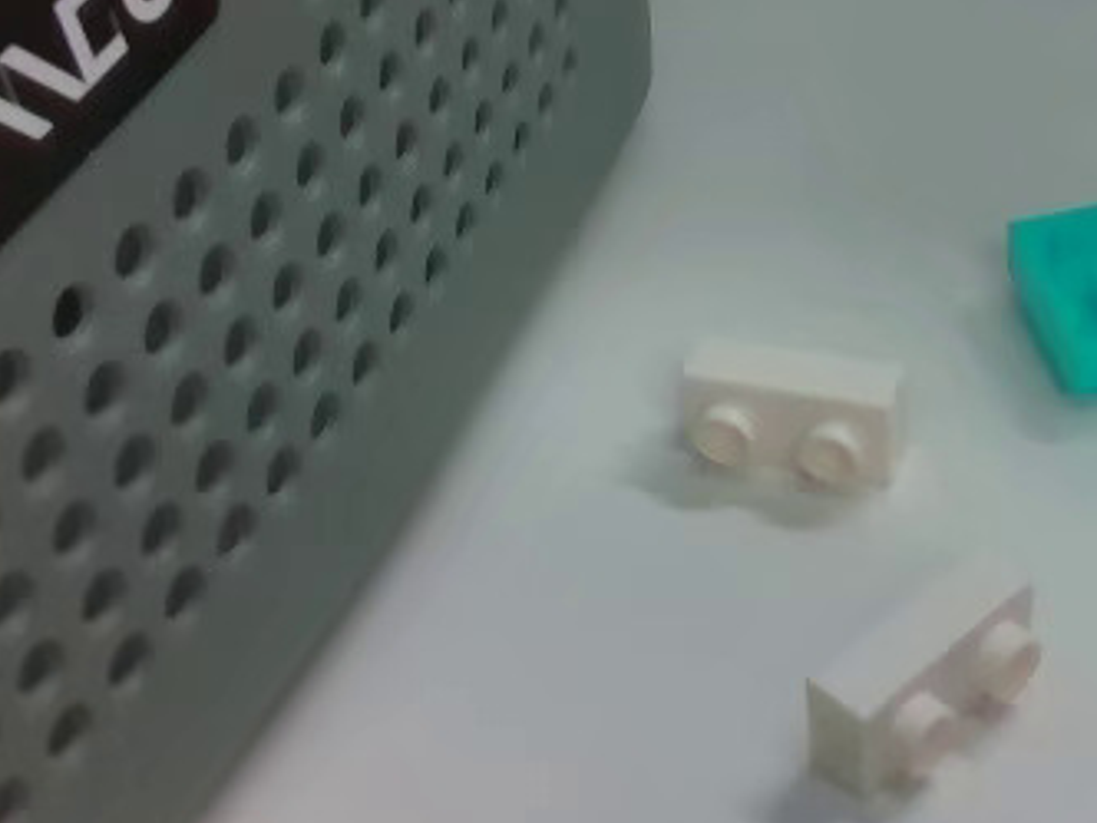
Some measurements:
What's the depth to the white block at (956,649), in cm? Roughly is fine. Close to 25 cm.
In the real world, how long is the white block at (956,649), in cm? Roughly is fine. Around 4 cm long.
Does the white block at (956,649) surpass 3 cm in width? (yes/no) no
